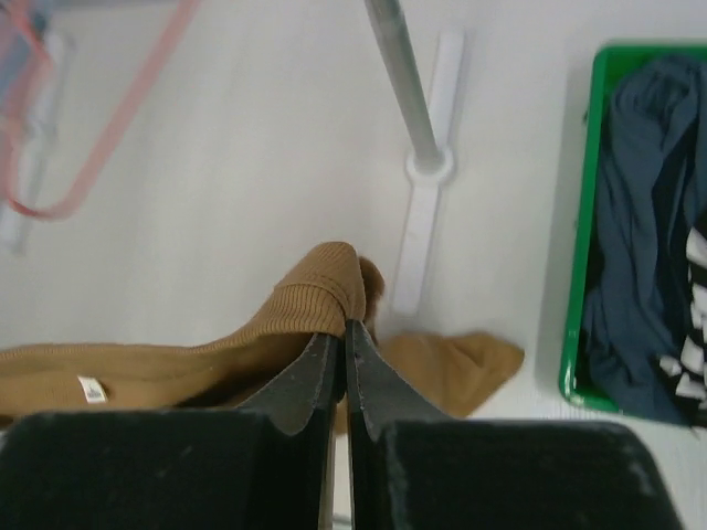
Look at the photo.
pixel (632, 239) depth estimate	39.7 cm
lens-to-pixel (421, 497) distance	3.0 cm
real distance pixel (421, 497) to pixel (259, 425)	1.3 cm
